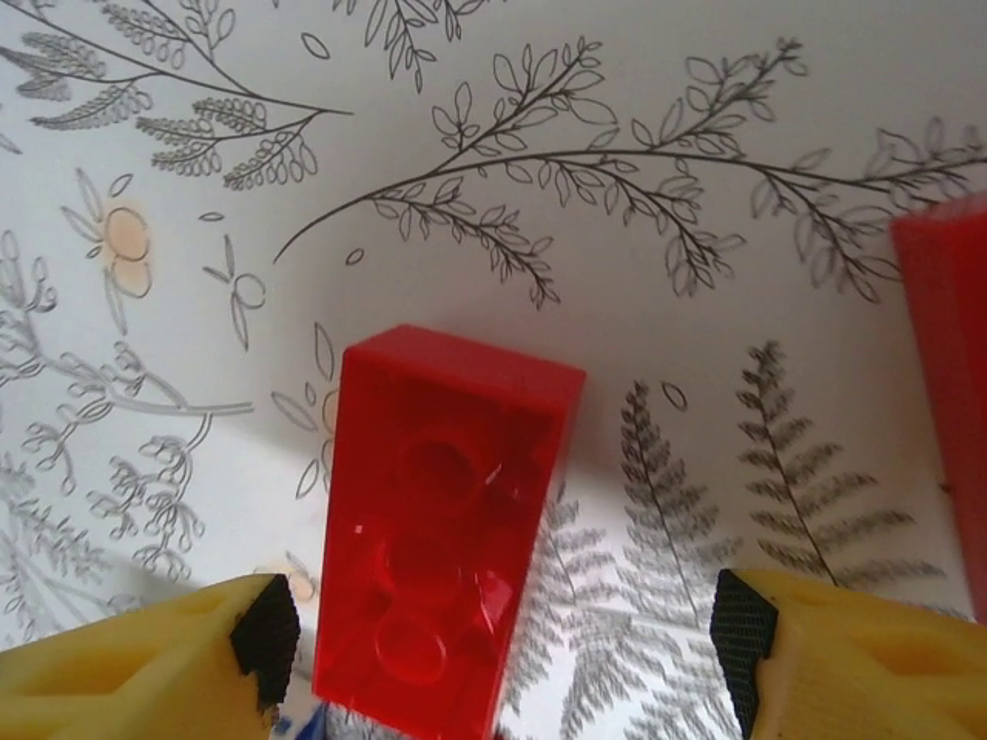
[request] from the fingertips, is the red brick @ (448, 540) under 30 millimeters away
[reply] yes
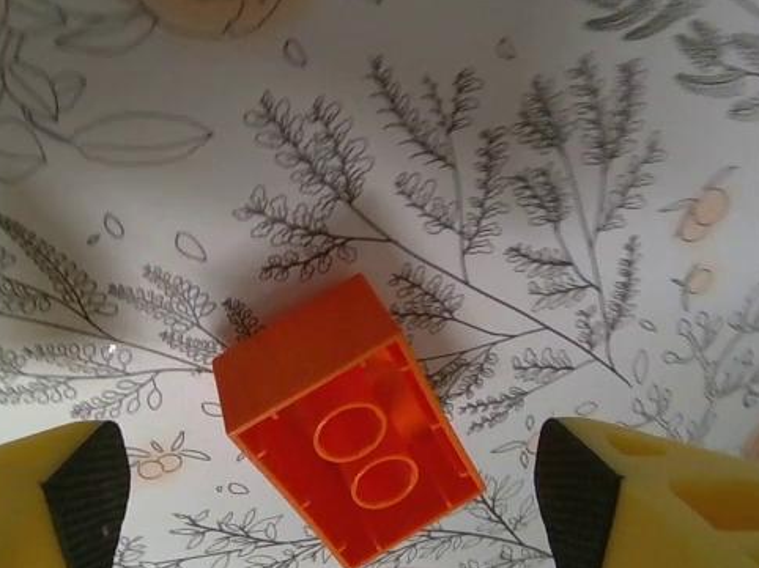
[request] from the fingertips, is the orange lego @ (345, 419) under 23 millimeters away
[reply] yes
